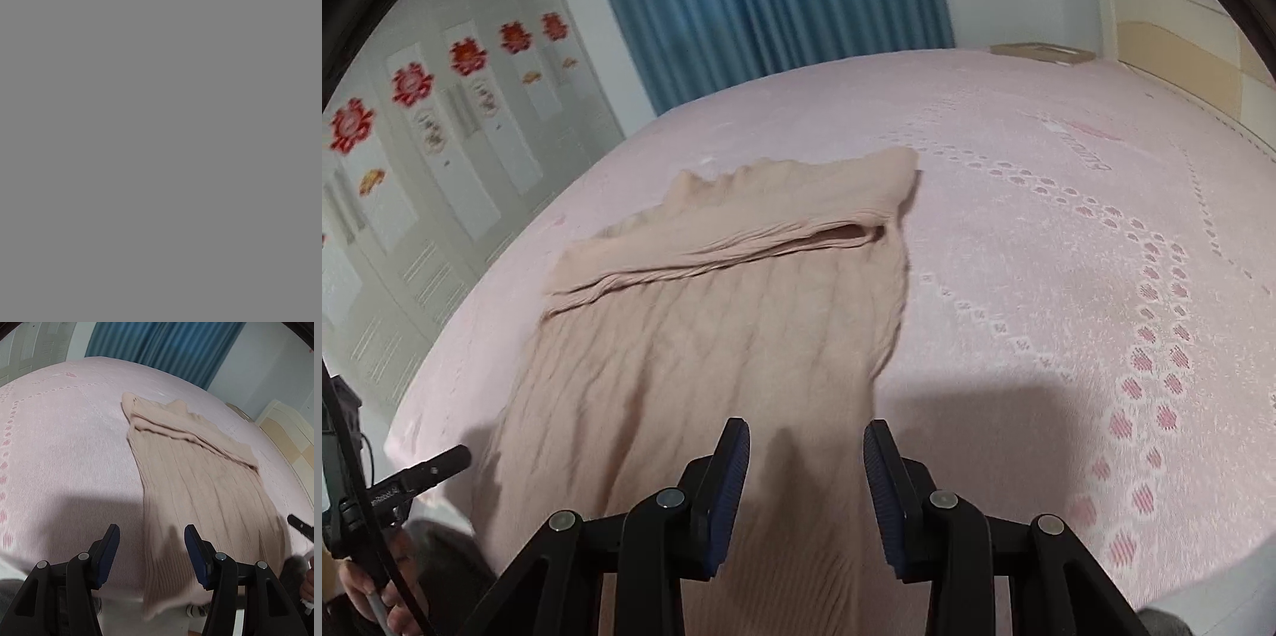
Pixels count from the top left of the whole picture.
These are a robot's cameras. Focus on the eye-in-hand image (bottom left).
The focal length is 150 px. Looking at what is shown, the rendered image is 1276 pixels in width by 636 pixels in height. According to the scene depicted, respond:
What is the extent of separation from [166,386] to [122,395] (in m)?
0.46

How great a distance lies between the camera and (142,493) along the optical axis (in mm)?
168

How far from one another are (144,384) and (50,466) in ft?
1.77

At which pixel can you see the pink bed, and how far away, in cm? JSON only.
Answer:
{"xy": [45, 447], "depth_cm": 15.2}

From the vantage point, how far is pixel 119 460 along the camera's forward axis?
187 millimetres

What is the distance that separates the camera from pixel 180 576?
0.367ft

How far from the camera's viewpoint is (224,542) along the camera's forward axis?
163mm

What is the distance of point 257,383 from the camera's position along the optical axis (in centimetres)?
166.2

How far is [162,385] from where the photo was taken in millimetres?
633

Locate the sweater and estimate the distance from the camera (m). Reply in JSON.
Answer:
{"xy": [202, 477], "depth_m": 0.231}

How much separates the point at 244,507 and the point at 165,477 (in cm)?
14.8

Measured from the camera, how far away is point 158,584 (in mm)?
105

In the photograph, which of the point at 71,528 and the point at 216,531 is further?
the point at 216,531

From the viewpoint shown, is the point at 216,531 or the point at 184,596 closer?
the point at 184,596

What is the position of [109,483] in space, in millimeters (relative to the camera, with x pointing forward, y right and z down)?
(158, -52, 5)

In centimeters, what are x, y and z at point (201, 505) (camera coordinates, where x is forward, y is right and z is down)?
(18.8, 5.9, 3.5)

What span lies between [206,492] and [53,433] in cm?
24.2

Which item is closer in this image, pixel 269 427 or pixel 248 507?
pixel 248 507

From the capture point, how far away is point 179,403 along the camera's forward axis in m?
0.39
